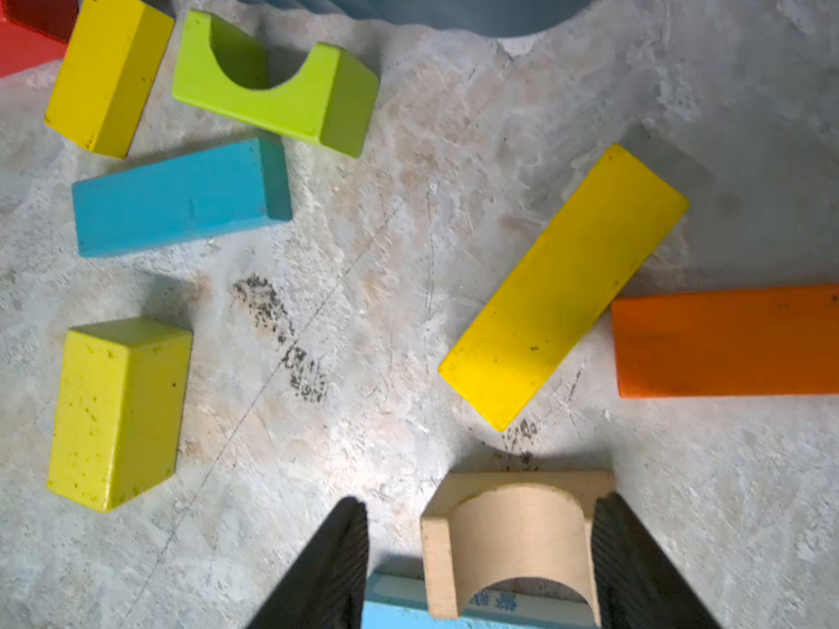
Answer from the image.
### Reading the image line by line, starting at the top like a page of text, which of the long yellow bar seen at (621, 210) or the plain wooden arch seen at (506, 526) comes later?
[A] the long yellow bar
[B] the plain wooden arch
B

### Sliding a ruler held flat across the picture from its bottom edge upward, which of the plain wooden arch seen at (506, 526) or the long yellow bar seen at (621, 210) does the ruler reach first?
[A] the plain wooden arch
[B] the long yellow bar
A

